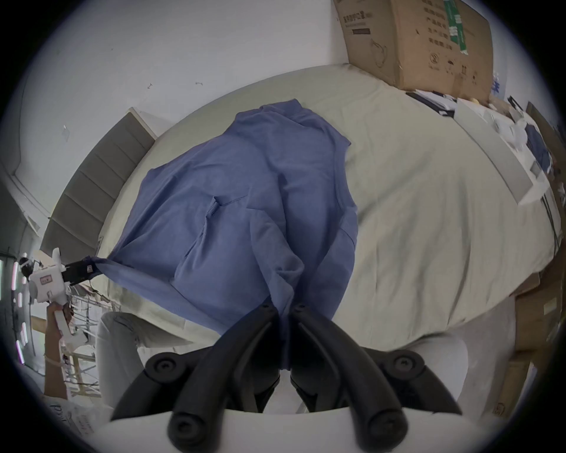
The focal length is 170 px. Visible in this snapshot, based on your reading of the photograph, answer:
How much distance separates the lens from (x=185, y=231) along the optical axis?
0.257m

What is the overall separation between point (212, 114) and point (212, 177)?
54.6 cm

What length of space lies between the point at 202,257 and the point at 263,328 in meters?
0.185

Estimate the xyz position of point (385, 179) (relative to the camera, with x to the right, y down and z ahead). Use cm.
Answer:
(13.9, -6.5, 19.6)

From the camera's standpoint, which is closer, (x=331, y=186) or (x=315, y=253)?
(x=315, y=253)

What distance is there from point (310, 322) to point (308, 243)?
118 millimetres

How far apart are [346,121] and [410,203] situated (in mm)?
219

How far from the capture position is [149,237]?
0.894 feet

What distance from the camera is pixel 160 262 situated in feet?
0.805

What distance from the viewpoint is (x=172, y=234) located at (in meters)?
0.263

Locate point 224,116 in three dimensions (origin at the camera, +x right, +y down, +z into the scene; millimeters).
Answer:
(-218, -409, 513)

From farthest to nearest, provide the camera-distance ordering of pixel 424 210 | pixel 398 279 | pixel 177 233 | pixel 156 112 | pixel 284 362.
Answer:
pixel 156 112, pixel 177 233, pixel 424 210, pixel 398 279, pixel 284 362

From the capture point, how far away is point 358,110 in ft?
0.961

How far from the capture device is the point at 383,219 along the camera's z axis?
0.173 m

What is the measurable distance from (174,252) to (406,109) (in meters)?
0.575

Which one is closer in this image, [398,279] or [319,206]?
[398,279]

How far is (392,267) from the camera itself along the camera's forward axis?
0.146 metres

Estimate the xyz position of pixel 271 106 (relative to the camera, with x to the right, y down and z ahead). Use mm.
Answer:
(-25, -273, 317)

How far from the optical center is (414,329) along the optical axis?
10.9 cm

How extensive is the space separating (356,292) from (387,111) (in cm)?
37.9

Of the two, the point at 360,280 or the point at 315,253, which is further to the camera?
the point at 315,253

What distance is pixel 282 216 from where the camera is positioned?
0.206m

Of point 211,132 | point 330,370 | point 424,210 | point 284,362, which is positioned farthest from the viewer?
point 211,132
